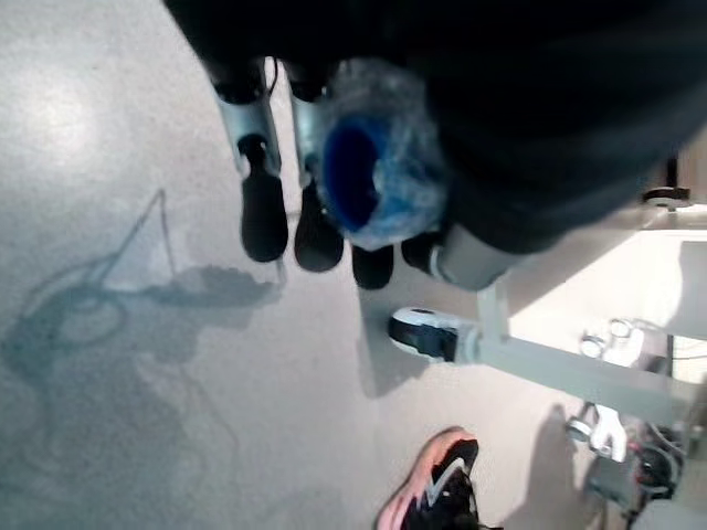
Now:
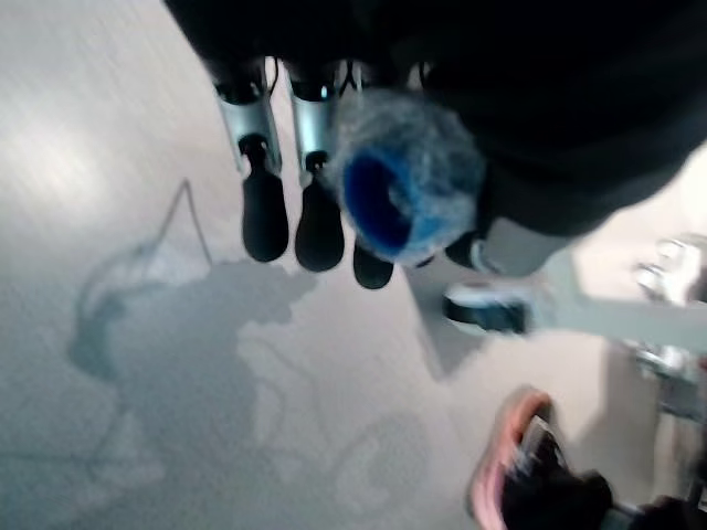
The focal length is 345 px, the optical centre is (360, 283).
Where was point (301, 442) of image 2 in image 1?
[218, 425]
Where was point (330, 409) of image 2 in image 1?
[256, 399]
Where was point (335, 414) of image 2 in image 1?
[260, 406]
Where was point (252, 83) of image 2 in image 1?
on the gripper
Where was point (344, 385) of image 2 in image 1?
[275, 380]
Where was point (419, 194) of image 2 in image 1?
moved
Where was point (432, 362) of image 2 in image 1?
[368, 379]
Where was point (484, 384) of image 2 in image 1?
[415, 414]
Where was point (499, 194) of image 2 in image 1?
on the gripper
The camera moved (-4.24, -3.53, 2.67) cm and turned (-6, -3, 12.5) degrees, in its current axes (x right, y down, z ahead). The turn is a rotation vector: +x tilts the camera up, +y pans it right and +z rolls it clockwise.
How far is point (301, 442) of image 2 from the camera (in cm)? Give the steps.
Same point in image 1: (218, 425)
Lens distortion: small
Corrected for the turn = (218, 425) rotated by (6, 3, -12.5) degrees = (272, 406)
Disparity in y = 406 - 442 = -36 px
Pixels from centre = 406 - 283 = 123 px
Depth = (focal length · move down - pixels from centre · move ahead) / disparity = (345 · (-3.53) - 123 · 2.67) / (-36) = (-1217.85 - 328.41) / (-36) = -1546.26 / (-36) = 43.0 cm
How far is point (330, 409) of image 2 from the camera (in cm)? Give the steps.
Same point in image 1: (256, 399)
Lens distortion: small
Corrected for the turn = (256, 399) rotated by (6, 3, -12.5) degrees = (301, 376)
Disparity in y = 376 - 409 = -33 px
Pixels from centre = 376 - 283 = 93 px
Depth = (focal length · move down - pixels from centre · move ahead) / disparity = (345 · (-3.53) - 93 · 2.67) / (-33) = (-1217.85 - 248.31) / (-33) = -1466.16 / (-33) = 44.4 cm
